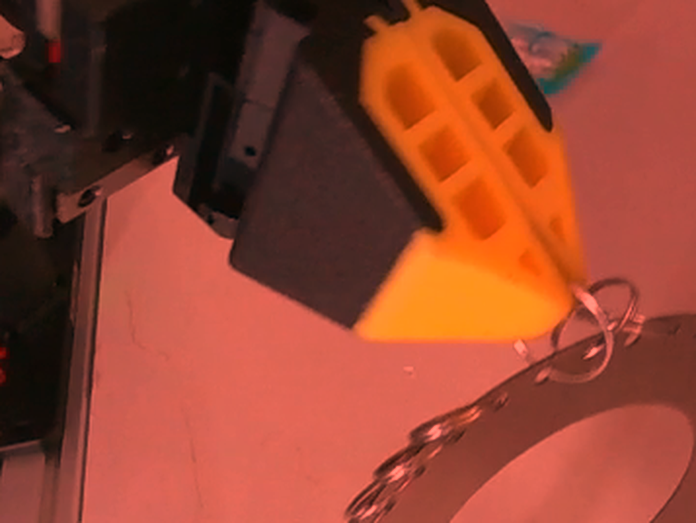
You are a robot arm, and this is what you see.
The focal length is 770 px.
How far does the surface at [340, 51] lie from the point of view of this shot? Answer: 5.1 inches
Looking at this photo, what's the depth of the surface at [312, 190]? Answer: 5.4 inches
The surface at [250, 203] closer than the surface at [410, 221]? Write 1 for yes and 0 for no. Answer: 0
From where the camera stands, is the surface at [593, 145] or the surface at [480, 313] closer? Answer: the surface at [480, 313]
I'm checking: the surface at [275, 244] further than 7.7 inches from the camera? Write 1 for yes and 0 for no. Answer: 0
